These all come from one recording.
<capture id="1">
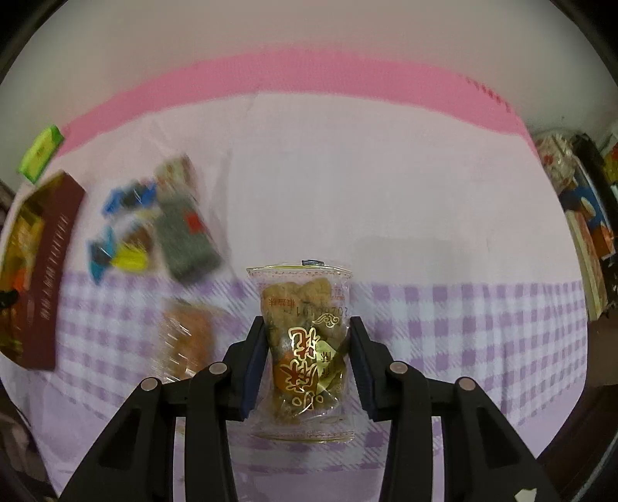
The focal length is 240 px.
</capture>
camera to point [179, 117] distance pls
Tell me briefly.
8.8 inches or so.

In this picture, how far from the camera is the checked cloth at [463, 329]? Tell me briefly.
The checked cloth at [463, 329] sits about 5.6 inches away.

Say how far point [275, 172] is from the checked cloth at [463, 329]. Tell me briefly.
7.6 inches or so.

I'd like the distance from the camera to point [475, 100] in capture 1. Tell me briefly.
10.4 inches, roughly.

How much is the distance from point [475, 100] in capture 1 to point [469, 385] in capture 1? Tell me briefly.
roughly 17.5 inches

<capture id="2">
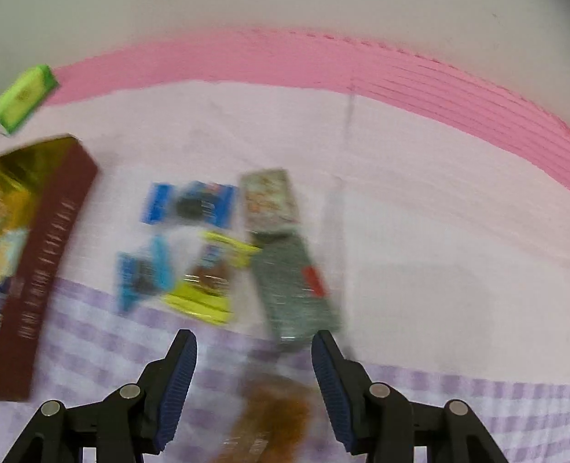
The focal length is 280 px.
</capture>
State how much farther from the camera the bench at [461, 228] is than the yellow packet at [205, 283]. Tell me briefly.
Depth difference is 1.4 inches.

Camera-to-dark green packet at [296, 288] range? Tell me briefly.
Looks like 5.8 inches.

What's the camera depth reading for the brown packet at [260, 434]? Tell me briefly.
Approximately 5.1 inches.

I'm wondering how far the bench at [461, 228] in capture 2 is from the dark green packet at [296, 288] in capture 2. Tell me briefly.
About 5.8 inches.

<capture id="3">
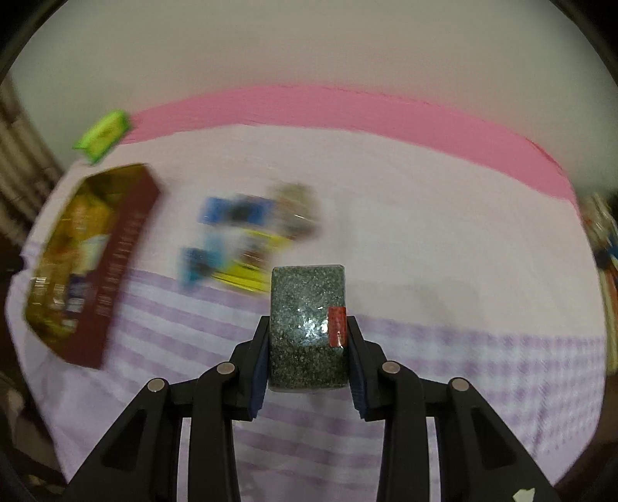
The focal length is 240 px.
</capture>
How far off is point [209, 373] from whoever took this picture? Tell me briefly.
About 2.9 inches from the camera.

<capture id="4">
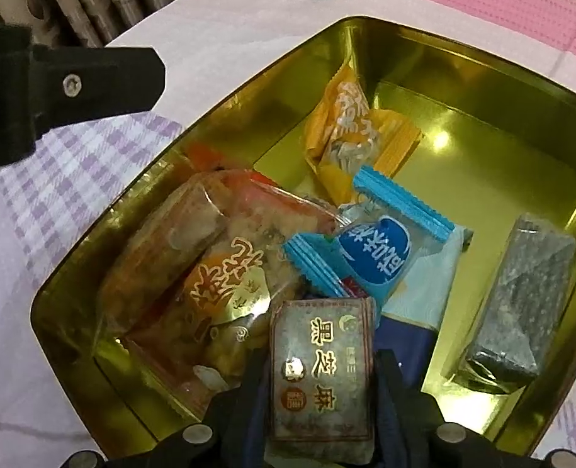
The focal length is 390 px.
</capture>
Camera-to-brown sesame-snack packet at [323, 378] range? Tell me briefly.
About 4.1 inches from the camera.

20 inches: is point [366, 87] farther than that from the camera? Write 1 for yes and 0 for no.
0

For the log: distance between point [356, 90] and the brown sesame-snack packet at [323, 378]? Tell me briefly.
Around 5.7 inches.

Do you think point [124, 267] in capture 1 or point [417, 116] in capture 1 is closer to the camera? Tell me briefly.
Point [124, 267] in capture 1.

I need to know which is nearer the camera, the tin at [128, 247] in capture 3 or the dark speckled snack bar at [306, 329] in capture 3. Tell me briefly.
The closer one is the dark speckled snack bar.

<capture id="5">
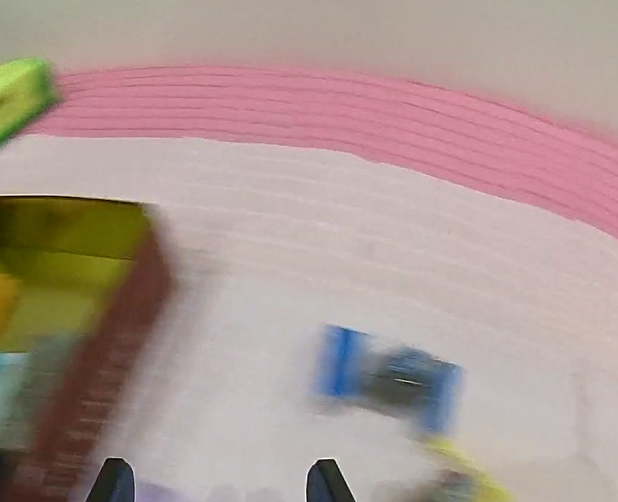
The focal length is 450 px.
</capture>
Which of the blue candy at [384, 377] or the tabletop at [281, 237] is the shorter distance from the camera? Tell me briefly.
The blue candy is nearer the lens.

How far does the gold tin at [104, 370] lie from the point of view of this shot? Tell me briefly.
6.9 inches.

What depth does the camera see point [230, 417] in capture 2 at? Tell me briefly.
Roughly 5.3 inches.

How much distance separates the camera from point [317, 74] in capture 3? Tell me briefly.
Around 13.3 inches.

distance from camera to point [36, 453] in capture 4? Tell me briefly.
Point [36, 453] in capture 4 sits about 6.1 inches away.

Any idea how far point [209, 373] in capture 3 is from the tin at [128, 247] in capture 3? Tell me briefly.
About 7.1 inches.

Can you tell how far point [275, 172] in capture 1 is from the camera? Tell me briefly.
It's 7.4 inches away.

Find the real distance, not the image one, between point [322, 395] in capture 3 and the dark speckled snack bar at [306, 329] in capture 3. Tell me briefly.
Around 2.8 inches.

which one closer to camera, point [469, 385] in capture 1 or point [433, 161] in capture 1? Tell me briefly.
Point [469, 385] in capture 1 is closer.

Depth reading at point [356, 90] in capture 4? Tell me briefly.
That's 7.4 inches.

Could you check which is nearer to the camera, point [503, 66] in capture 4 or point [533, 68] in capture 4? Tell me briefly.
Point [503, 66] in capture 4, by the look of it.

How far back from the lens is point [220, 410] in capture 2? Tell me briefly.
About 5.3 inches.

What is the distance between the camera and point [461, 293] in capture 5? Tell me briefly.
Its depth is about 9.7 inches.

